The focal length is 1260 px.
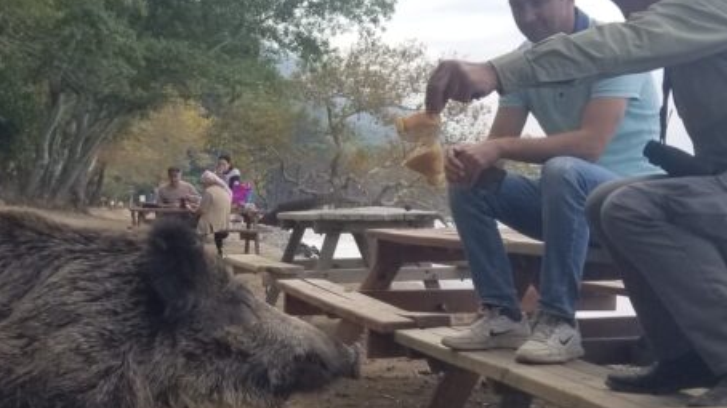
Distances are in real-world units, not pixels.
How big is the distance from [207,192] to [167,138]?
169 ft

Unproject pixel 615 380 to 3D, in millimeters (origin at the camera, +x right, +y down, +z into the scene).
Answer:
(766, 541, 3920)

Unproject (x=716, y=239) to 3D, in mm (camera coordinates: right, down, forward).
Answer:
(969, 101, 3592)

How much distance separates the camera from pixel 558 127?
5.00 m

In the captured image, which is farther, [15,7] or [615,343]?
[15,7]

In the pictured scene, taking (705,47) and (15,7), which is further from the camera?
(15,7)

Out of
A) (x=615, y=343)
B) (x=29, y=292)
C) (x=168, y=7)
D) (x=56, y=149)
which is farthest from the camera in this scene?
(x=56, y=149)

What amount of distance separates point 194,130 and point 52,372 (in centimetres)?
6324

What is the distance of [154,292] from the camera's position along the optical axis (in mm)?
3307

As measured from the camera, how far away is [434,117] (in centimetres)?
434

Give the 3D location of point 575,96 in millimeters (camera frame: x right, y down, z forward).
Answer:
(796, -403, 4900)

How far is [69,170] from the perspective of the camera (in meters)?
35.5

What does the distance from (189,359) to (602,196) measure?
1.30 metres

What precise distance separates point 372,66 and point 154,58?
12914 millimetres

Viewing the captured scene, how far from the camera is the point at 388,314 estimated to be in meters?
5.47

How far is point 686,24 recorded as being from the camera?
11.8 feet

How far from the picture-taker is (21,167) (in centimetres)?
3496

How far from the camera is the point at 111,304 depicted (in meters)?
3.22

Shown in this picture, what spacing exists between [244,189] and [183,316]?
22858 mm

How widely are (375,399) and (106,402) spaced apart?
3610 millimetres

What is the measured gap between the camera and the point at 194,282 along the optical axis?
339cm

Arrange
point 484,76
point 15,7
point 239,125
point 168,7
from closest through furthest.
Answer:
1. point 484,76
2. point 15,7
3. point 168,7
4. point 239,125

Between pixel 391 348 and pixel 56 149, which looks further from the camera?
pixel 56 149
